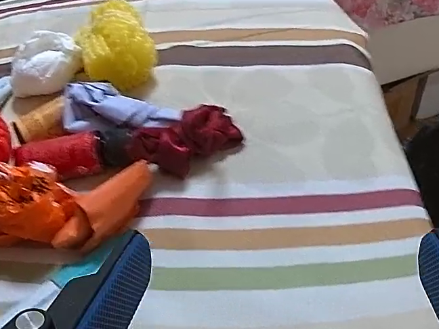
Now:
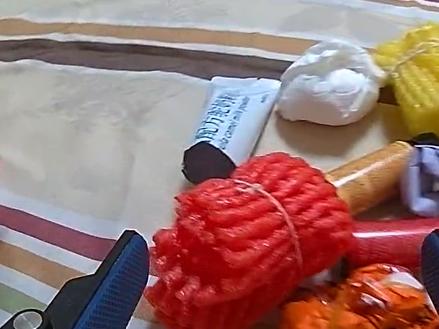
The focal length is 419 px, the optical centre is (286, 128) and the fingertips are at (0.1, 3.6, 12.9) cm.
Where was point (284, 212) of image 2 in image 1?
out of view
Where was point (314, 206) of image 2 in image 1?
out of view
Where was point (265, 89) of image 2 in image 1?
[6, 80]
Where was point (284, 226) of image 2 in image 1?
out of view
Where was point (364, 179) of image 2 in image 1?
[41, 118]
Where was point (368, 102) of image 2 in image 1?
[64, 70]
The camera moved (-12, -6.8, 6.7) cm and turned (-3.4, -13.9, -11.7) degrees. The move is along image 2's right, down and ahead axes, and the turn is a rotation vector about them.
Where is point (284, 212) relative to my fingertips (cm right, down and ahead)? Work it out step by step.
Same point in image 1: out of view, so can't triangulate
Estimated depth: about 13.7 cm
Right of the camera = (x - centre x) * depth / focal length = (284 - 286) * 13.7 / 419 = -0.1 cm
Down from the camera = (y - centre y) * depth / focal length = (212 - 128) * 13.7 / 419 = 2.7 cm
From the fingertips = (right, down, depth) - fingertips = (-0.1, 2.7, 13.7) - (0.1, 3.6, 12.9) = (-0.2, -0.9, 0.8) cm
Between the fingers? maybe
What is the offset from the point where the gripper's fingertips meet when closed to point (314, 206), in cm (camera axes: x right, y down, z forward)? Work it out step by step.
Same point in image 1: out of view, so can't triangulate
Estimated depth: about 14.2 cm
Right of the camera = (x - centre x) * depth / focal length = (314 - 286) * 14.2 / 419 = 0.9 cm
Down from the camera = (y - centre y) * depth / focal length = (206 - 128) * 14.2 / 419 = 2.6 cm
From the fingertips = (right, down, depth) - fingertips = (0.9, 2.6, 14.2) - (0.1, 3.6, 12.9) = (0.8, -1.0, 1.3) cm
Between the fingers? maybe
